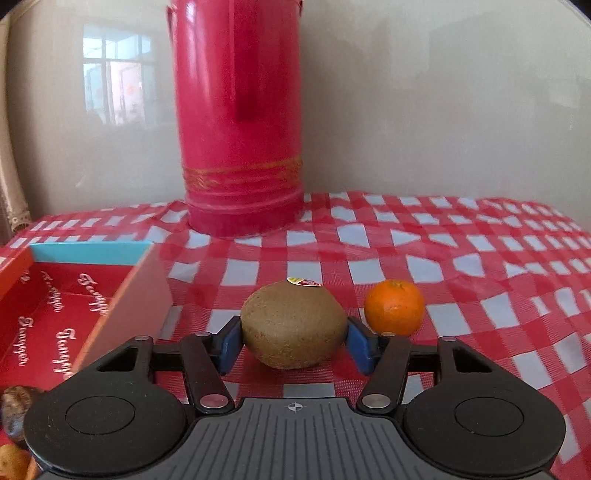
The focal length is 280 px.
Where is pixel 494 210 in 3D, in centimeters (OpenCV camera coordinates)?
(32.3, -7.2, 35.6)

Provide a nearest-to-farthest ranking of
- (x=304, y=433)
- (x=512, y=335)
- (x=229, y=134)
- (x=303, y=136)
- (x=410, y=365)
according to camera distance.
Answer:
(x=304, y=433) < (x=410, y=365) < (x=512, y=335) < (x=229, y=134) < (x=303, y=136)

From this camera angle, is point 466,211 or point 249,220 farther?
point 466,211

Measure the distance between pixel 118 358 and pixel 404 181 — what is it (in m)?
0.442

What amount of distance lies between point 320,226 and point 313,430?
0.875ft

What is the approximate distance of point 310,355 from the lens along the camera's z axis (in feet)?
0.417

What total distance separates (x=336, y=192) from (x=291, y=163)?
0.152m

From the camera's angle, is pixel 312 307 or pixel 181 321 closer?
pixel 312 307

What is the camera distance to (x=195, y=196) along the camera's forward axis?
0.287 meters

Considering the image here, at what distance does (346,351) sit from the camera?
0.166m

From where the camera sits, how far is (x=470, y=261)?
0.784 feet

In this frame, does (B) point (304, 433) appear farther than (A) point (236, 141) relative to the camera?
No

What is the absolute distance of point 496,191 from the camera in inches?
16.18

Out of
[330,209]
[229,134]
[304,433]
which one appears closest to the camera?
[304,433]

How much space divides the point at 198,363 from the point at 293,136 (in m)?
0.257

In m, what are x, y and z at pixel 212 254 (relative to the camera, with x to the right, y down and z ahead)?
(-0.081, 0.000, 0.262)

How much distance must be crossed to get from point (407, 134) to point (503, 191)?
24.2cm

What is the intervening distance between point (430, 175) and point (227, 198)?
13.06 inches

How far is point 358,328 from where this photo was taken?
0.127 meters

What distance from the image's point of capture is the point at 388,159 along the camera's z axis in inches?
15.59

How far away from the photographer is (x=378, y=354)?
0.101 meters

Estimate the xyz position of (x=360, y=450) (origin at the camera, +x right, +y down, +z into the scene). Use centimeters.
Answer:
(1.3, 4.0, 4.4)

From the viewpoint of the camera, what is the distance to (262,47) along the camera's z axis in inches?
7.63
